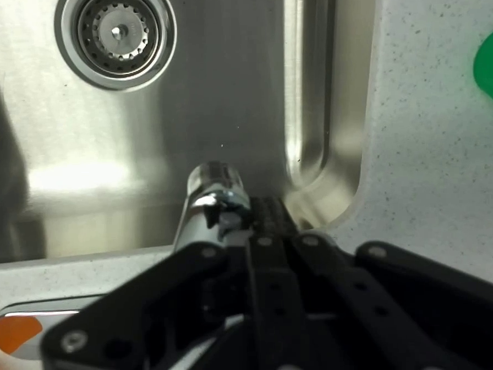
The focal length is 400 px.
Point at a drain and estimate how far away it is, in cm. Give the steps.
Pixel: (116, 33)
Endpoints: (58, 31), (175, 31)
Size in the image = 175 - 58 = 117 px
Actual size: about 11.9 cm
Depth = focal length * actual size / size in the image = 400 * 11.9 / 117 = 40.7 cm
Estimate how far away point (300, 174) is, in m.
0.439
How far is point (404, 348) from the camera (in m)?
0.075
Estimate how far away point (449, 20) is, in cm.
26.7
